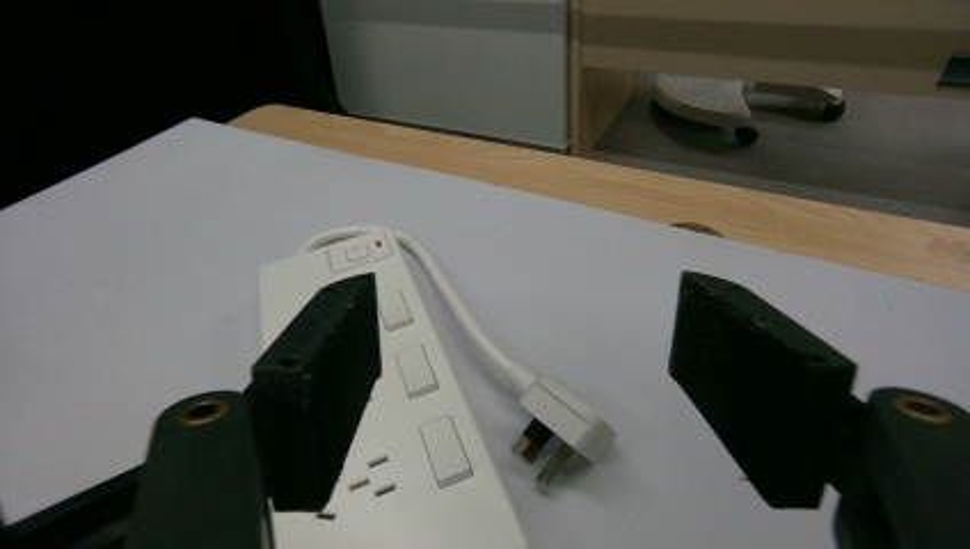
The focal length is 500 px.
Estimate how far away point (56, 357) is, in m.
0.295
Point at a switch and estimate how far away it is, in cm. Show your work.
Position in the image: (442, 442)
Edges: (434, 422), (456, 480)
Span in pixels = sqrt((456 - 434)^2 + (480 - 422)^2) = 62 px
Actual span: about 2.6 cm
Depth = focal length * actual span / span in pixels = 500 * 2.6 / 62 = 21.0 cm
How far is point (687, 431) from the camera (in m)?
0.220
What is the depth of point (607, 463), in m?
0.213
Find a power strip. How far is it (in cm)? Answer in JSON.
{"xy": [419, 497], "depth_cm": 18.5}
